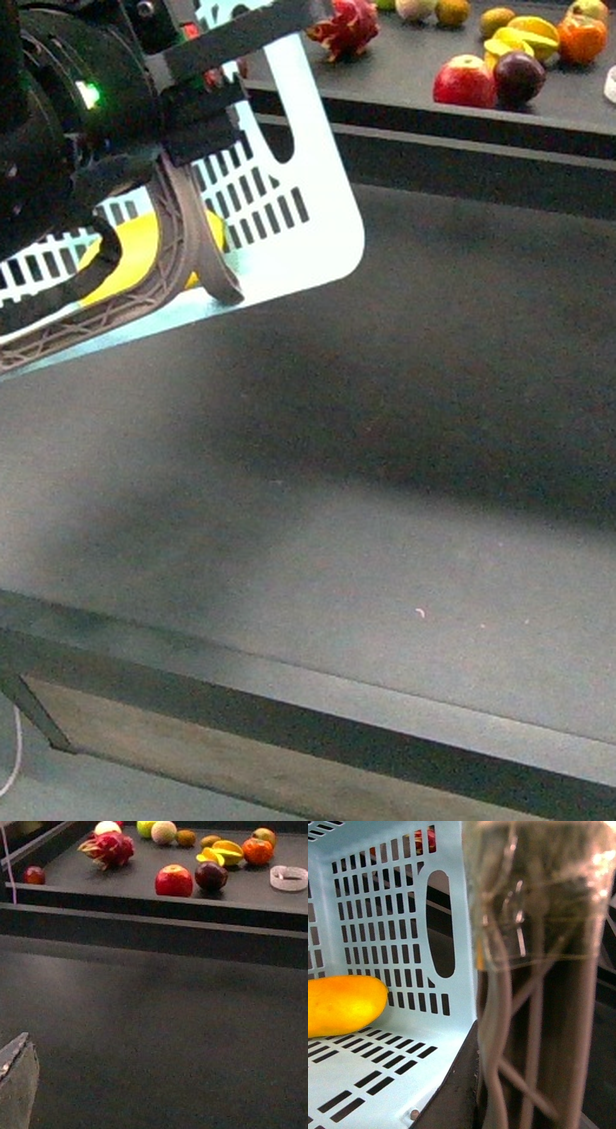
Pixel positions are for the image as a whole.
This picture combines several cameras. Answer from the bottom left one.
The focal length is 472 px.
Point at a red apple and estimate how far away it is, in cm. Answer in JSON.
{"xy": [174, 879], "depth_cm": 114.9}
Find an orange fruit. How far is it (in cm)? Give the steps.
Pixel: (257, 848)
Opposite edges: (243, 852), (273, 852)
Apparent size = 273 - 243 = 30 px
True size ~ 8.3 cm
Depth = focal length * true size / apparent size = 472 * 8.3 / 30 = 130.6 cm
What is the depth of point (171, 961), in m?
0.927
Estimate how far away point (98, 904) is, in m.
1.039
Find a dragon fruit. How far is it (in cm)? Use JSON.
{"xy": [105, 848], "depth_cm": 131.1}
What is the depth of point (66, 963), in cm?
92.9
